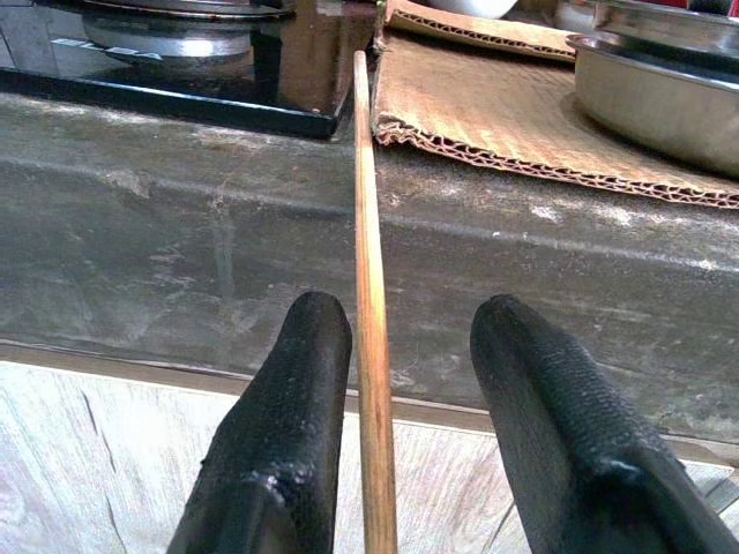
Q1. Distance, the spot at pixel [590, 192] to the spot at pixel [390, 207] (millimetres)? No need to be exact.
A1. 69 mm

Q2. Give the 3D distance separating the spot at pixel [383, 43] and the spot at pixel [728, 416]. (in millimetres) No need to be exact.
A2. 246 mm

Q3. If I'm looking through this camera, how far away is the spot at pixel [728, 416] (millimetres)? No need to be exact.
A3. 174 mm

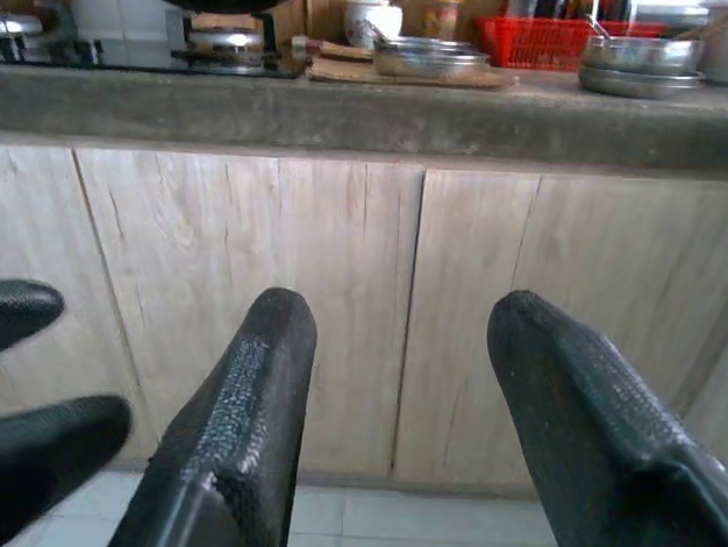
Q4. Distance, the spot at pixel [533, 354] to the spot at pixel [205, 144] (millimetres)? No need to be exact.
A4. 606 mm

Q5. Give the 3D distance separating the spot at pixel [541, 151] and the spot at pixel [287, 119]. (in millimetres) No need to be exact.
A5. 323 mm

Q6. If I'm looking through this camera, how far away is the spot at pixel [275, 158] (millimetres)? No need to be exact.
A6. 618 mm

